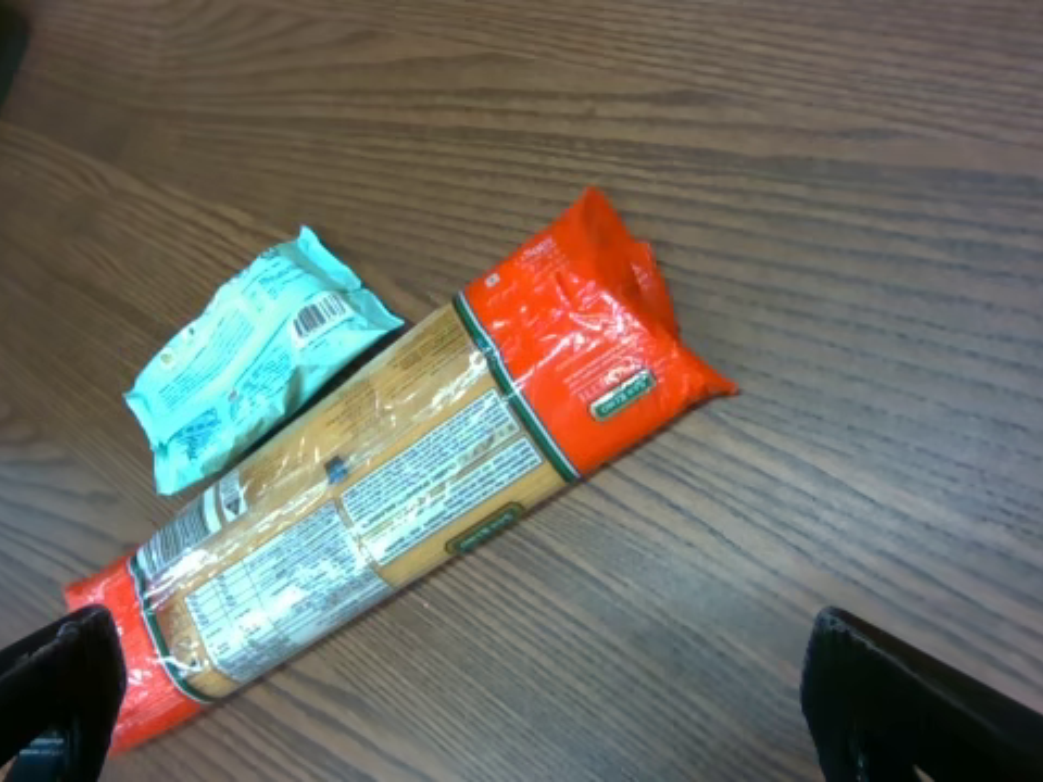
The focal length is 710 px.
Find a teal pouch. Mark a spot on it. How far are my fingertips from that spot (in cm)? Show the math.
Where the fingertips would meet: at (457, 646), depth ~ 9.5 cm
Teal pouch: at (294, 318), depth ~ 31.3 cm
Ahead = object depth - fingertip depth = 31.3 - 9.5 = 21.8 cm
Right of the fingertips ~ -7.3 cm
Down from the fingertips ~ -6.6 cm
Straight-line distance = sqrt(ahead**2 + right**2 + down**2) = sqrt(21.8**2 + (-7.3)**2 + (-6.6)**2) = 23.9 cm
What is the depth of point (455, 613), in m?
0.278
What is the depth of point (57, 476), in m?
0.395
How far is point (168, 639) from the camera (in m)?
0.288
